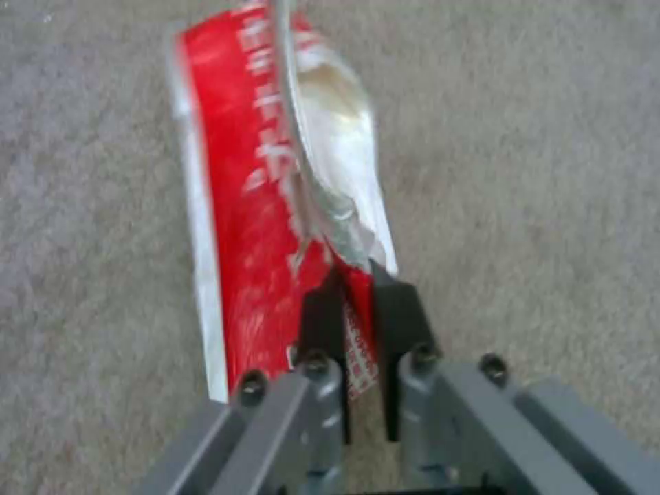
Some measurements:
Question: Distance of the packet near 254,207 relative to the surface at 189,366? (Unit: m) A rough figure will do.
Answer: 0.06 m.

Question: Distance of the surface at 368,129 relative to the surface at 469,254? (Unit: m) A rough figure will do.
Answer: 0.07 m.

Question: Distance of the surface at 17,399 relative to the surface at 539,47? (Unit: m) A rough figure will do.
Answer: 0.31 m.

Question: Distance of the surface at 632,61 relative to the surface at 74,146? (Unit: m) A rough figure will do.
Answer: 0.34 m.

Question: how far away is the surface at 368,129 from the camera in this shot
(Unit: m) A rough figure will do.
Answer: 0.15 m.

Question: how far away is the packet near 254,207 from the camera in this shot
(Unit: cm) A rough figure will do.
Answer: 15 cm.

